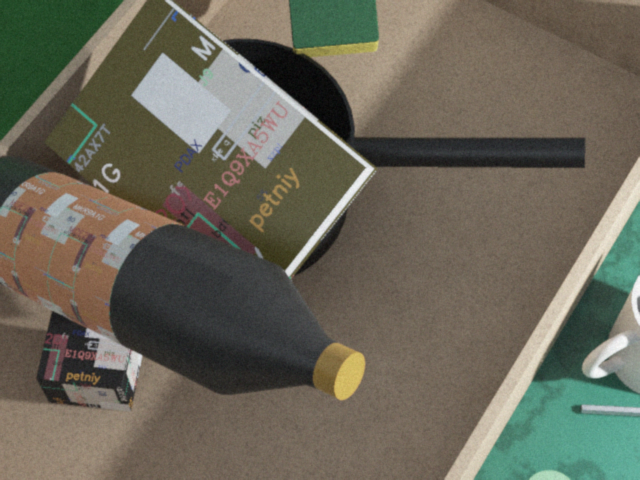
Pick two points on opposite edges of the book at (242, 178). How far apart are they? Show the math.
Physical size: about 19.5 cm
Endpoints: (99, 66), (320, 240)
Apparent size = sqrt((320 - 99)^2 + (240 - 66)^2) = 281 px
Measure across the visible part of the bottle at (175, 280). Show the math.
Physical size: about 8.5 cm
Endpoints: (144, 355), (196, 231)
Apparent size = sqrt((196 - 144)^2 + (355 - 231)^2) = 134 px
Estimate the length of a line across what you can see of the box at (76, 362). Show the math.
Physical size: about 7.1 cm
Endpoints: (42, 355), (137, 376)
Apparent size = sqrt((137 - 42)^2 + (376 - 355)^2) = 97 px
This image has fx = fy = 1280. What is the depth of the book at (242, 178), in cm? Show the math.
Distance = focal length * physical size / apparent size = 1280 * 19.5 / 281 = 88.8 cm
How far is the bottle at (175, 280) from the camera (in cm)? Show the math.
Distance = focal length * physical size / apparent size = 1280 * 8.5 / 134 = 81.2 cm
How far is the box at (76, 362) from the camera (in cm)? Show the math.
Distance = focal length * physical size / apparent size = 1280 * 7.1 / 97 = 93.7 cm
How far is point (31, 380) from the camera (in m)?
0.96
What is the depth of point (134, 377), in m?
0.94
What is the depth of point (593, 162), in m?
1.04
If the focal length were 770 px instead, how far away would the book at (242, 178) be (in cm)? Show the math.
Distance = focal length * physical size / apparent size = 770 * 19.5 / 281 = 53.4 cm
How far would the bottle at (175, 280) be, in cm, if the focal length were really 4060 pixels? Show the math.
Distance = focal length * physical size / apparent size = 4060 * 8.5 / 134 = 257.5 cm
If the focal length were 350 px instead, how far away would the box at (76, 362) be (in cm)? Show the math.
Distance = focal length * physical size / apparent size = 350 * 7.1 / 97 = 25.6 cm
